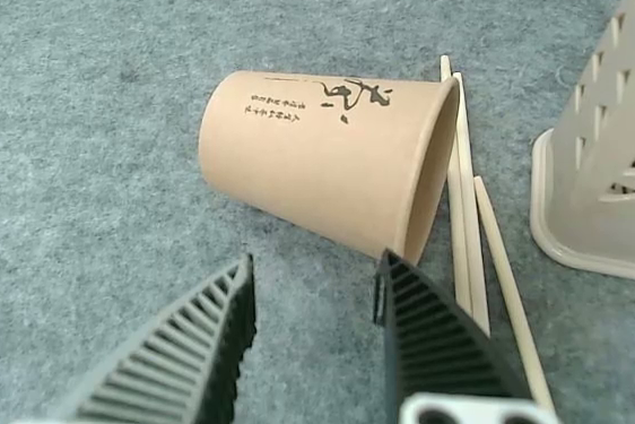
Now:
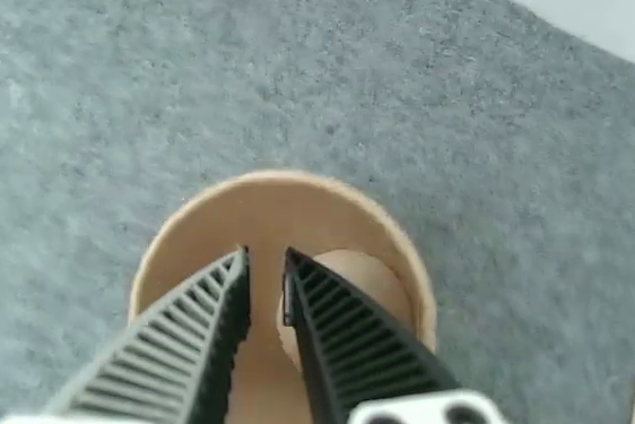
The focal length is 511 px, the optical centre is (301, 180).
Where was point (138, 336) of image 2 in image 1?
on the gripper
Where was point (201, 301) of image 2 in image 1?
on the gripper
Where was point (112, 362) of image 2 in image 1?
on the gripper
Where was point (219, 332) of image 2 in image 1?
on the gripper
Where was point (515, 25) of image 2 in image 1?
out of view
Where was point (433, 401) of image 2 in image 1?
on the gripper
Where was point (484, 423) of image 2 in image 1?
on the gripper
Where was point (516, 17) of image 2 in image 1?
out of view
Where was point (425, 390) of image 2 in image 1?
on the gripper
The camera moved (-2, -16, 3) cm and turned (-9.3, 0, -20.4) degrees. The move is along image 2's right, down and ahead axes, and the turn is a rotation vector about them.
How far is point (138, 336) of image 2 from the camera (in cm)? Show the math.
Same point in image 1: it moves with the camera, so can't triangulate
Estimated depth: about 9.6 cm
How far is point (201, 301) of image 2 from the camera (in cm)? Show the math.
Same point in image 1: it moves with the camera, so can't triangulate
Estimated depth: about 10.9 cm
